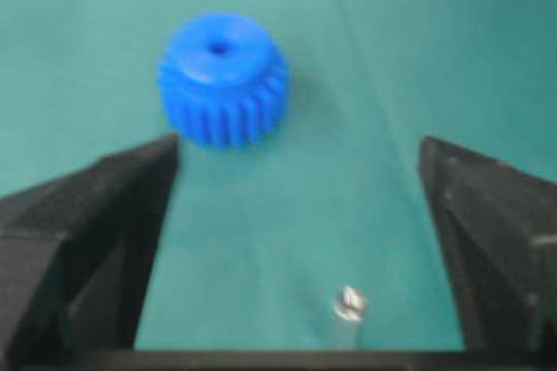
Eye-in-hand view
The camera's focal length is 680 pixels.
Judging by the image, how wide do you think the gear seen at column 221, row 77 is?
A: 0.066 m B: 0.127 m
A
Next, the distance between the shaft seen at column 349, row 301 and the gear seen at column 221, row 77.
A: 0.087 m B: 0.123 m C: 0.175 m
B
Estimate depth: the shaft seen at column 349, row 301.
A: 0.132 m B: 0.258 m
B
